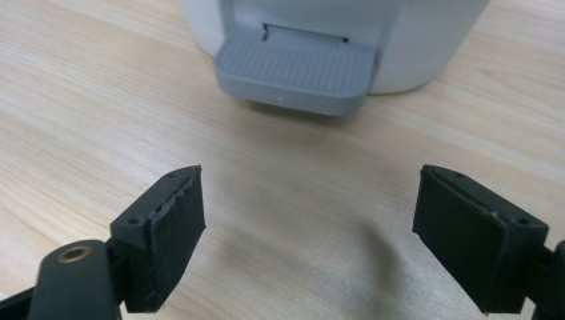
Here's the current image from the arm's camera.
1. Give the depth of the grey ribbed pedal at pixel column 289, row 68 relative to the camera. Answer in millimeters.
Close to 125 millimeters.
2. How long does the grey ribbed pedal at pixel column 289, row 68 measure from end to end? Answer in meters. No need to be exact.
Around 0.07 meters long.
